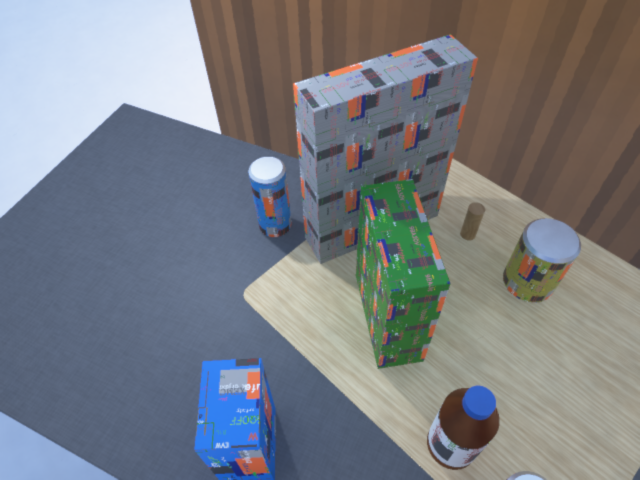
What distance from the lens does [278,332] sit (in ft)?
2.37

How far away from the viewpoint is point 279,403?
2.169 feet

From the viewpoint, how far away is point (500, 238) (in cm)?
80.9

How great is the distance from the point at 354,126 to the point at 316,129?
0.05 m

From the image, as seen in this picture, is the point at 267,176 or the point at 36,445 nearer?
the point at 267,176

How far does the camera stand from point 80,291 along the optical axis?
0.77 meters

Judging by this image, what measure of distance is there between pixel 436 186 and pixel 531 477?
421 millimetres

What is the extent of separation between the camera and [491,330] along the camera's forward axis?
71.5cm

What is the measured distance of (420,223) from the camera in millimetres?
576

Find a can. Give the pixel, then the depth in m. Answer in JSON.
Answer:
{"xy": [270, 196], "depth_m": 0.738}

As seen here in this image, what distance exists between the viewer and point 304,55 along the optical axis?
3.633ft

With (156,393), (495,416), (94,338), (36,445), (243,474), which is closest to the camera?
(495,416)

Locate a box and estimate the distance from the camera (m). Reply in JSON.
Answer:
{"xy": [398, 273], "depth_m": 0.536}

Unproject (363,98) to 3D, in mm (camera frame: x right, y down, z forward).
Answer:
(48, -157, 568)

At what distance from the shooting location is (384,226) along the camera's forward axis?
1.884ft

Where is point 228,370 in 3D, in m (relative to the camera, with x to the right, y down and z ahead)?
(-0.094, 0.133, 0.522)

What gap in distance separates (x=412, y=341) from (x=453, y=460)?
14.0 centimetres

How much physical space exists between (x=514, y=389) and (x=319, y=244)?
1.071ft

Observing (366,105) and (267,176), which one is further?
(267,176)
